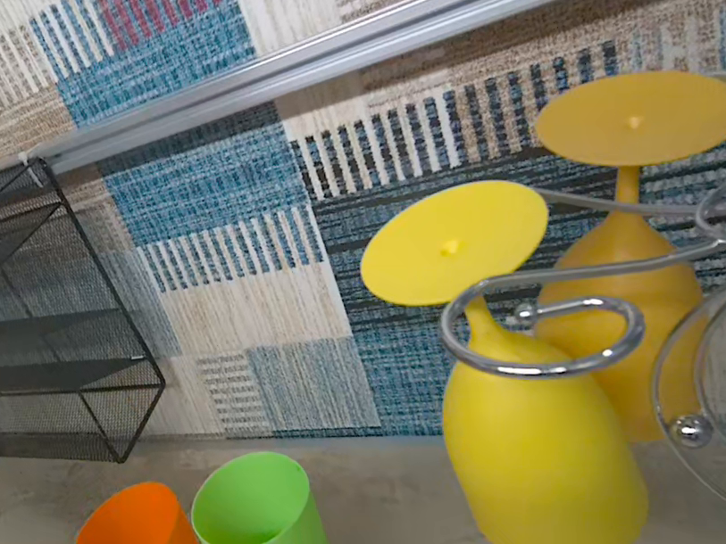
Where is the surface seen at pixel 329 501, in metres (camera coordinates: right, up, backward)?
(-0.038, -0.215, -0.620)

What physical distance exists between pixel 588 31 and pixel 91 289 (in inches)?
20.88

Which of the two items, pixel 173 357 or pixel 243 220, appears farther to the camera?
pixel 173 357

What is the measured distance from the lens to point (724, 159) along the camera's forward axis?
53.5 cm

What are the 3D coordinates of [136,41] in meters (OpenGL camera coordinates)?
(-0.207, 0.201, -0.527)

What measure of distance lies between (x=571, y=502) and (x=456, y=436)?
2.09 inches

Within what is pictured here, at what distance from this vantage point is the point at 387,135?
55.2cm

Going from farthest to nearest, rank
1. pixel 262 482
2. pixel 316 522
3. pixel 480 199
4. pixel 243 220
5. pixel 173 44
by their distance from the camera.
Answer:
pixel 243 220 → pixel 173 44 → pixel 262 482 → pixel 316 522 → pixel 480 199

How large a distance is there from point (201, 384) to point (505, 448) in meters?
0.49

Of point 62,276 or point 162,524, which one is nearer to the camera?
point 162,524

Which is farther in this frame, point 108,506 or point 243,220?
point 243,220

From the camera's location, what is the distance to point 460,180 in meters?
0.57

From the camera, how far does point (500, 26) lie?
0.50 meters

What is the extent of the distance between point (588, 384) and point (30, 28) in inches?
21.19

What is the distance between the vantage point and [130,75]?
544mm

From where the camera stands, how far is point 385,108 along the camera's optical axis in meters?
0.54

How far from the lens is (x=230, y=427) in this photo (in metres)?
0.75

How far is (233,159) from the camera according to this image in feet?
1.91

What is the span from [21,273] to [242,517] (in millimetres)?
447

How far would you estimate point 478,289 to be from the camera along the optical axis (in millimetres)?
238

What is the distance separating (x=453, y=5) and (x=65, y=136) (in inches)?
14.25

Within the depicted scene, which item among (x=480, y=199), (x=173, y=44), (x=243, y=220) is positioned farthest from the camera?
(x=243, y=220)

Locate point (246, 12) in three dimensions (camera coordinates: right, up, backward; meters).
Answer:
(-0.099, 0.205, -0.506)
